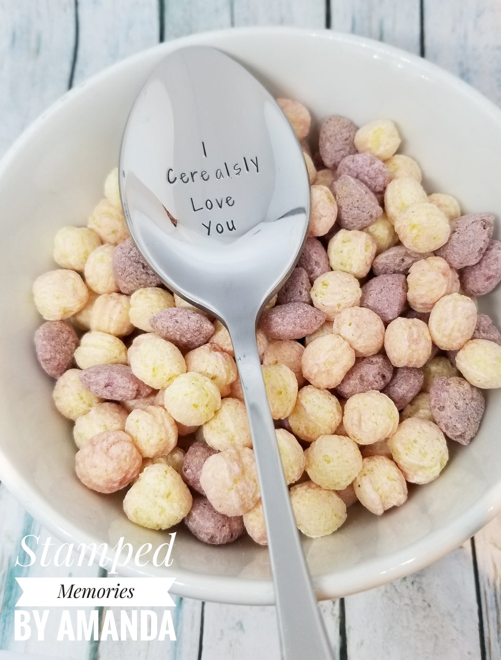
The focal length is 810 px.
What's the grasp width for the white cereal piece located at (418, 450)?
1.5 centimeters.
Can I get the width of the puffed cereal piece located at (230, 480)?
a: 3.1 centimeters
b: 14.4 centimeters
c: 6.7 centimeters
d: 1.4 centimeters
d
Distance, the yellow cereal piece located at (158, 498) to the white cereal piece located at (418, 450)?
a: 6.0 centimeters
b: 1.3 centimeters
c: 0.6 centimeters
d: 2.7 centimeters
a
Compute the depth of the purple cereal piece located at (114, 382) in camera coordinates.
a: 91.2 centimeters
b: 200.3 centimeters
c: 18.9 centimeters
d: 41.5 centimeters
c
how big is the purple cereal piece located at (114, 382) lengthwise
1.8 centimeters.
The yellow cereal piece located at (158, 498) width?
1.5 centimeters.
